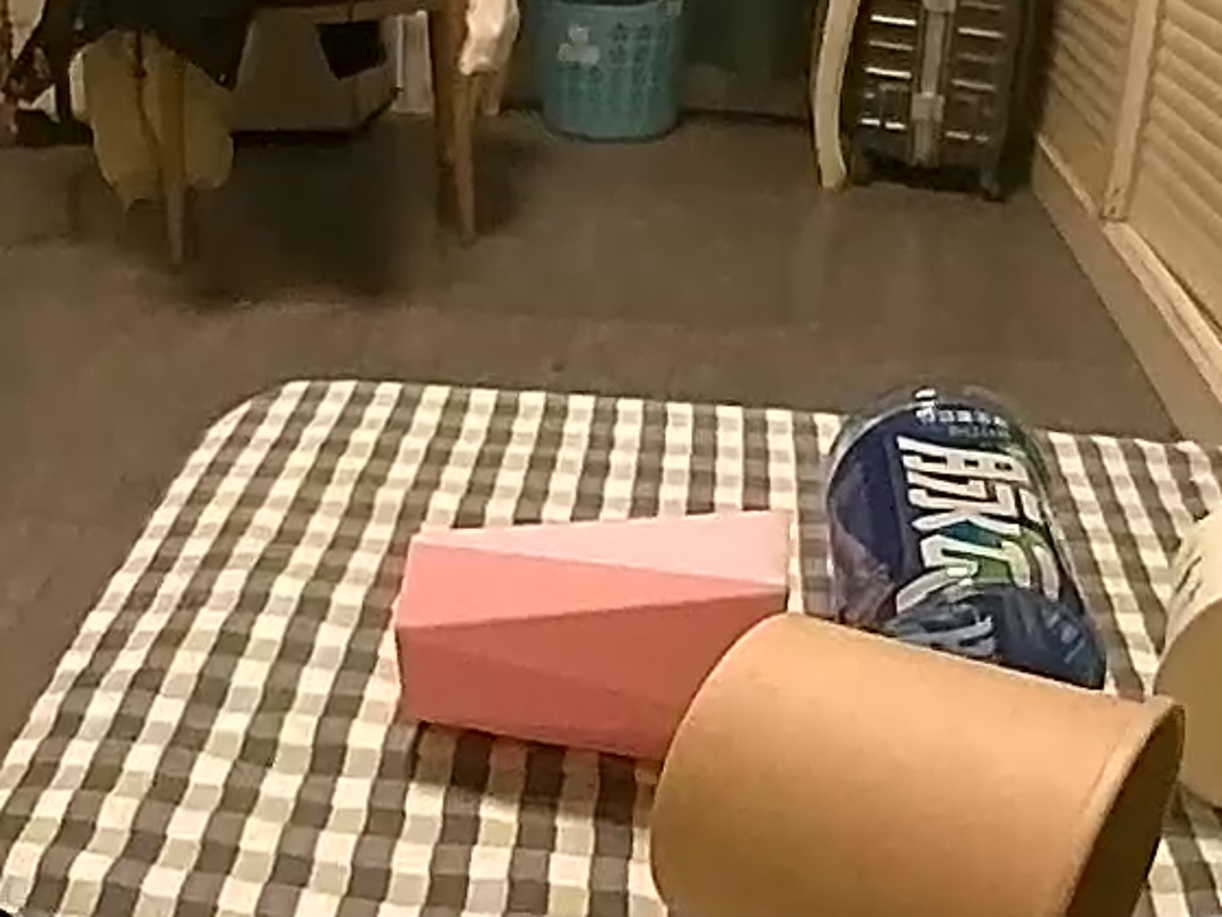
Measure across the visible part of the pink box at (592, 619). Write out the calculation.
Actual span ≈ 5.9 cm
Edges: (588, 522), (599, 757)
Span in pixels = √((599 − 588)² + (757 − 522)²) = 235 px
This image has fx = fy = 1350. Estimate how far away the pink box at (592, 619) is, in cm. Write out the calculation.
Depth = focal length × actual span ÷ span in pixels = 1350 × 5.9 ÷ 235 = 33.9 cm
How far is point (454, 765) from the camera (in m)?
0.34
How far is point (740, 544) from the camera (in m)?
0.33
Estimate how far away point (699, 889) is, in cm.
26.7
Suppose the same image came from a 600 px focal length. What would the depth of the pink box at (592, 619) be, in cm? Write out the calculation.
Depth = focal length × actual span ÷ span in pixels = 600 × 5.9 ÷ 235 = 15.1 cm
